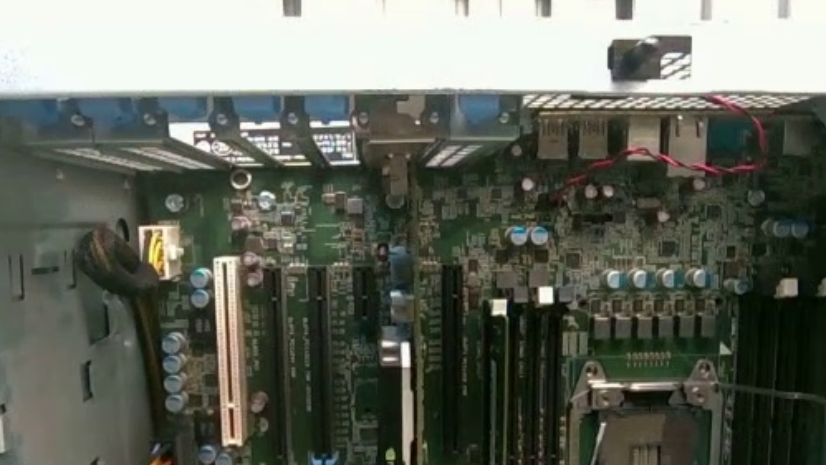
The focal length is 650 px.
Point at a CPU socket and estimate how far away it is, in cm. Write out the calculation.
Location: (641, 437)
Edge pixels: (568, 455), (720, 455)
Span in the image = 720 − 568 = 152 px
Real span ≈ 7.7 cm
Distance = focal length × real span ÷ span in the image = 650 × 7.7 ÷ 152 = 32.9 cm
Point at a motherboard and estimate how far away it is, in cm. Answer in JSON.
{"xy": [413, 349], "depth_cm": 24.9}
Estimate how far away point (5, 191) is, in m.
0.191
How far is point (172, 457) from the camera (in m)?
0.287
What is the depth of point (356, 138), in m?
0.193
